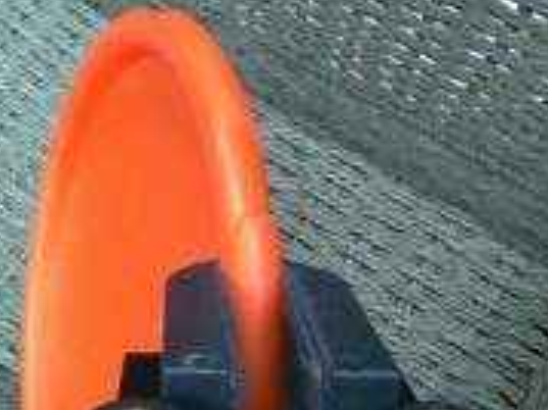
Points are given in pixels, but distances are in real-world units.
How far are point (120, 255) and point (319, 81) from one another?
16.1cm

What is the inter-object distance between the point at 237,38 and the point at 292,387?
0.27 m

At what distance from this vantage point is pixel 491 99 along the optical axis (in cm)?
27.8

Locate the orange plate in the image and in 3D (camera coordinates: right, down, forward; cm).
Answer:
(127, 252), at (-4.4, 1.4, 19.4)

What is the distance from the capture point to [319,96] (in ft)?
1.05

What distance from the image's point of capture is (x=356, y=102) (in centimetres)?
32.2

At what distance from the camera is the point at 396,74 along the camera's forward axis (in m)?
0.29

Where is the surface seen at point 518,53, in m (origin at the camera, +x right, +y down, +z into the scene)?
(0.084, -0.052, 0.251)

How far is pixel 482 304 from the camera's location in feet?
0.95

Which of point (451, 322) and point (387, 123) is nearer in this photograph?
point (451, 322)

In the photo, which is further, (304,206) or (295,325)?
(304,206)

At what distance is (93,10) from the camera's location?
0.34 meters

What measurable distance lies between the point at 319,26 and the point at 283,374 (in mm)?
229

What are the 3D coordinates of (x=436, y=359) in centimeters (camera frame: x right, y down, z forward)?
(6.6, 6.4, 27.9)

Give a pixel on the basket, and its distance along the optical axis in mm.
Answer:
(482, 84), 272 mm

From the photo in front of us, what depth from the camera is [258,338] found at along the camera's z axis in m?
0.09

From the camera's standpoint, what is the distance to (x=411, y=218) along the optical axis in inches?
11.88

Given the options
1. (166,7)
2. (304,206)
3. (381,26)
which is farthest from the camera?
(166,7)

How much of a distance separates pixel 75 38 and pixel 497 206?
0.704 ft
